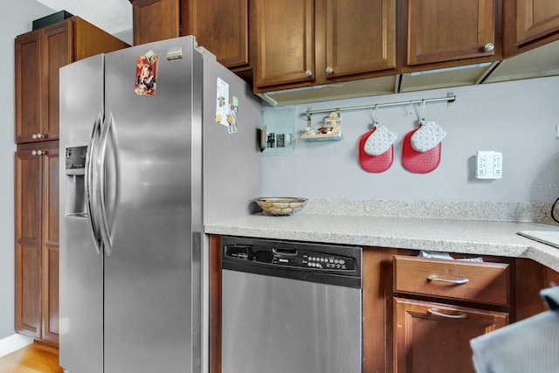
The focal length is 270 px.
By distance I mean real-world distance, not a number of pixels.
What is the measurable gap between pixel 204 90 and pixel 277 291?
0.92 meters

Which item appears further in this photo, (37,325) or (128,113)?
(37,325)

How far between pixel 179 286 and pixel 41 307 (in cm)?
140

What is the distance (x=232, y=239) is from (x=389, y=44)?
3.73 feet

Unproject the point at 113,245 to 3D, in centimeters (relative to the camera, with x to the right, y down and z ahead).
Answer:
(-79, 28, 127)

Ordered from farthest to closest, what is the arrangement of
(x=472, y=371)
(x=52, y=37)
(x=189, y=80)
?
(x=52, y=37) → (x=189, y=80) → (x=472, y=371)

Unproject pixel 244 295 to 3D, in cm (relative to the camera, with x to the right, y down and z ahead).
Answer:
(-15, 47, 116)

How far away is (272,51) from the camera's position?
144 centimetres

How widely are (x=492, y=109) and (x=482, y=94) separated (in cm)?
9

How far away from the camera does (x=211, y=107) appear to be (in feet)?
4.07

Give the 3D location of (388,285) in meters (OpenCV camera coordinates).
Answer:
(0.40, 0.36, 0.98)

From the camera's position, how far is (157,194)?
3.88 ft

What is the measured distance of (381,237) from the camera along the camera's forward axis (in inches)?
38.3

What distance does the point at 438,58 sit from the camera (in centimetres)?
117

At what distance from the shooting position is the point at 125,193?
1.24 m

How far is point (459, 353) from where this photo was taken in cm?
87

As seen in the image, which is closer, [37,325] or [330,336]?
[330,336]

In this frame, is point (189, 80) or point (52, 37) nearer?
point (189, 80)

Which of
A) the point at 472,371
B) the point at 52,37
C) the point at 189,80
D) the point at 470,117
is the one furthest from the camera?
the point at 52,37

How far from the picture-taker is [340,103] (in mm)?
1665

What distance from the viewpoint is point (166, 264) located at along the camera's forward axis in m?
1.17

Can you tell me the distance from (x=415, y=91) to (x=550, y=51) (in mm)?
538

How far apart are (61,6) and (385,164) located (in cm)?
273
